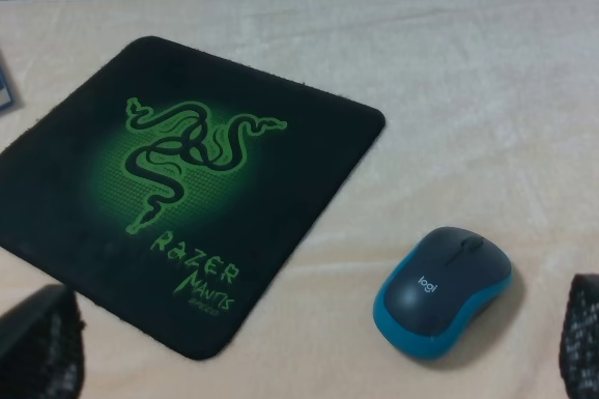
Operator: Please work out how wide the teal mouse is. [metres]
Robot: 0.054 meters.
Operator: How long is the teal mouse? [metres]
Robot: 0.089 meters.
